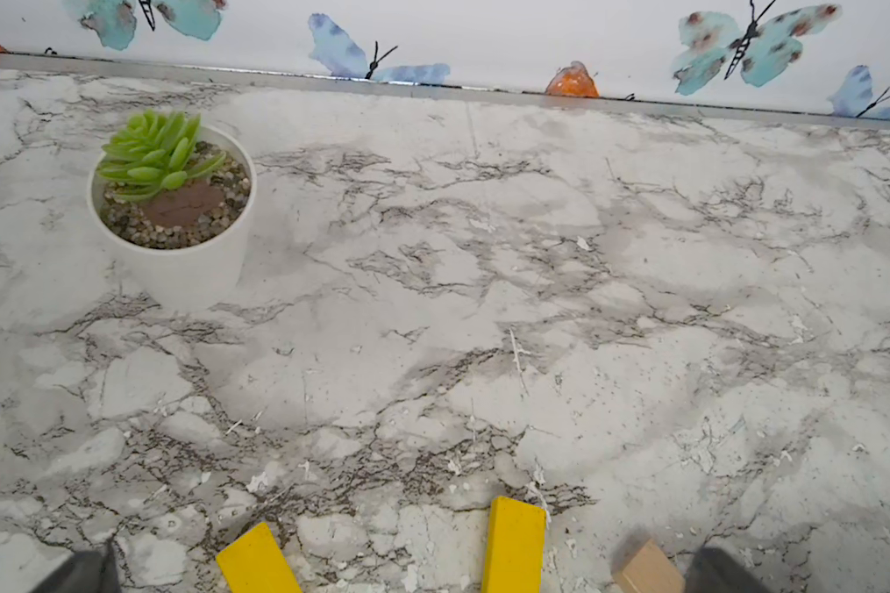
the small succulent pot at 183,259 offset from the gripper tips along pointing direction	22.0cm.
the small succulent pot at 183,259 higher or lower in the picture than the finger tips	Higher.
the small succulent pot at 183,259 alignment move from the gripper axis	Left: 11.1cm; down: 6.7cm.
